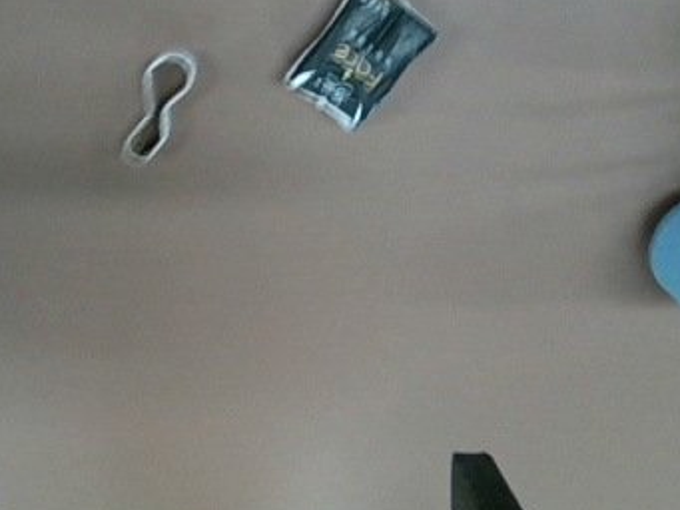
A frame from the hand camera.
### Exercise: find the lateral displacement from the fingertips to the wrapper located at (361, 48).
About 6.1 centimeters to the right, I think.

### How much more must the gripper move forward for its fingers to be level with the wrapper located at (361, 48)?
Close to 28.3 centimeters.

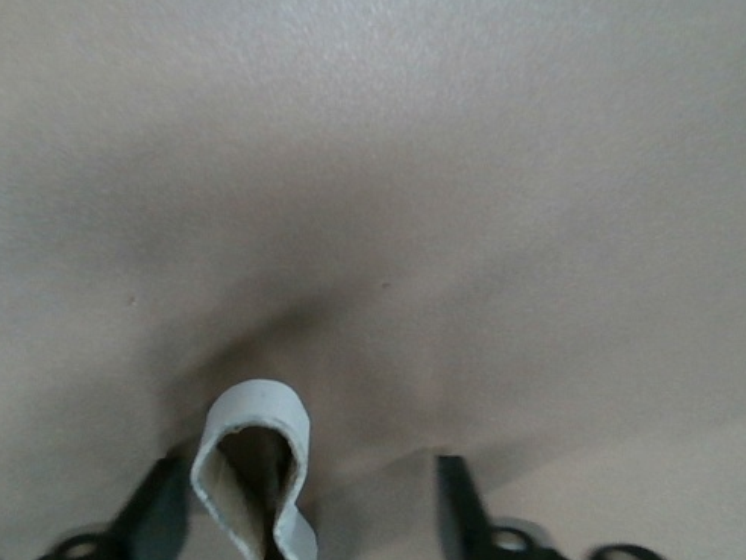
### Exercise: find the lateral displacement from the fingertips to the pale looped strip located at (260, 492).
About 1.2 centimeters to the left, I think.

